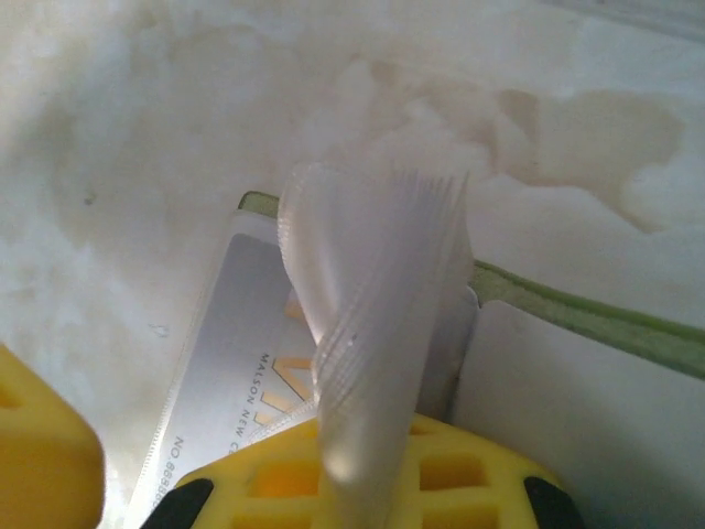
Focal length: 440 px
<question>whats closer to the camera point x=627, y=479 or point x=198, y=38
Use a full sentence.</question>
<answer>The nearer to the camera, of point x=627, y=479 and point x=198, y=38, is point x=627, y=479.</answer>
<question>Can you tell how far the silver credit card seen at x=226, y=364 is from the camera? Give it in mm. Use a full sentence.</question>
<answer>Seen from the camera, the silver credit card seen at x=226, y=364 lies at a depth of 124 mm.</answer>
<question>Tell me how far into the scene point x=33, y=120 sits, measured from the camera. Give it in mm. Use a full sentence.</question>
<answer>In this image, the depth of point x=33, y=120 is roughly 169 mm.</answer>
